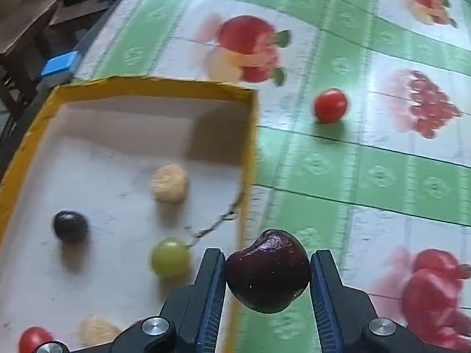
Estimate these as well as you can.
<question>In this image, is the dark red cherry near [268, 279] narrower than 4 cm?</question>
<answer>yes</answer>
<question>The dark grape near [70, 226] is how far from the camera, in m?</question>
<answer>0.223 m</answer>
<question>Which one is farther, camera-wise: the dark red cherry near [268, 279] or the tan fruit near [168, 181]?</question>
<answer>the tan fruit</answer>
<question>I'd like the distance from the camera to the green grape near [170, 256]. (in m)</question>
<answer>0.215 m</answer>
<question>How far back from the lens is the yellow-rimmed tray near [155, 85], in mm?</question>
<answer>264 mm</answer>
